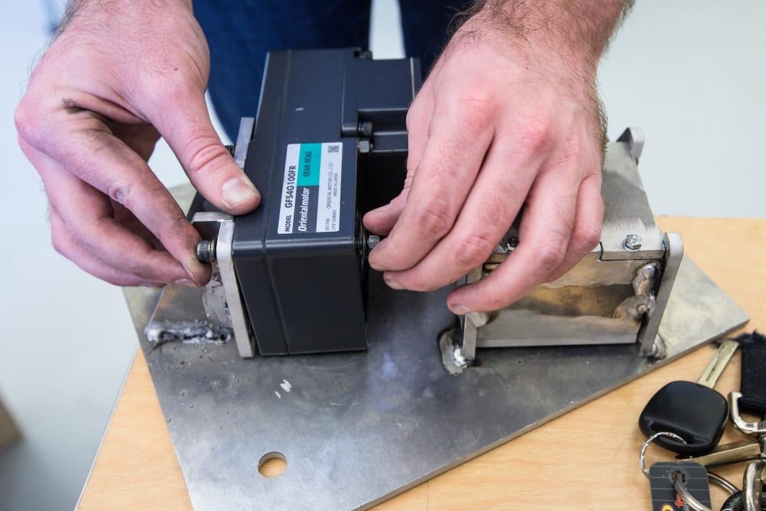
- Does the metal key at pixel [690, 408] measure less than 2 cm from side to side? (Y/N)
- N
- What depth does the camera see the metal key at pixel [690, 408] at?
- The camera is 46.4 cm from the metal key at pixel [690, 408].
